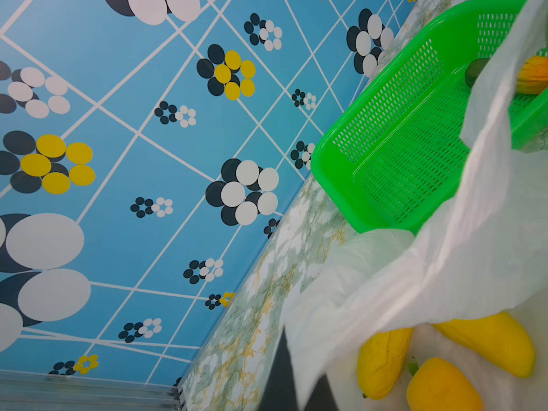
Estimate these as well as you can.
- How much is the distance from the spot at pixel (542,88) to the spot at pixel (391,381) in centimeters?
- Roughly 41 cm
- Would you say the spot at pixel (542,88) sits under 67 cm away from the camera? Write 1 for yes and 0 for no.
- 1
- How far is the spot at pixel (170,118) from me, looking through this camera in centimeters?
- Roughly 48 cm
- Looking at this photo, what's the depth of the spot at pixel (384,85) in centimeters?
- Roughly 44 cm
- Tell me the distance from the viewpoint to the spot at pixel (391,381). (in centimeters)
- Roughly 29 cm
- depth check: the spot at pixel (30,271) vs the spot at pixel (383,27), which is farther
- The spot at pixel (383,27)
